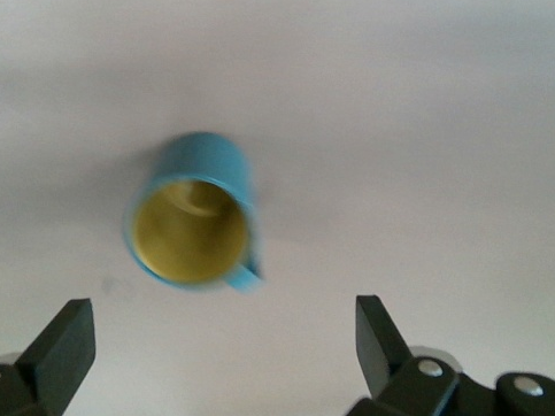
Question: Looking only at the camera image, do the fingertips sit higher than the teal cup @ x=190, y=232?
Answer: no

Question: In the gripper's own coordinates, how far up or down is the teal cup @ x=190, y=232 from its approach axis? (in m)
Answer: down 0.032 m

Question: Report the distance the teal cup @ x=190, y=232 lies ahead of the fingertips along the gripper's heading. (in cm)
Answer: 18.5 cm

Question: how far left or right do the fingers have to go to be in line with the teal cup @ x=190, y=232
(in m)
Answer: left 0.039 m

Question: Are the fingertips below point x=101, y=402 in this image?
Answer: no

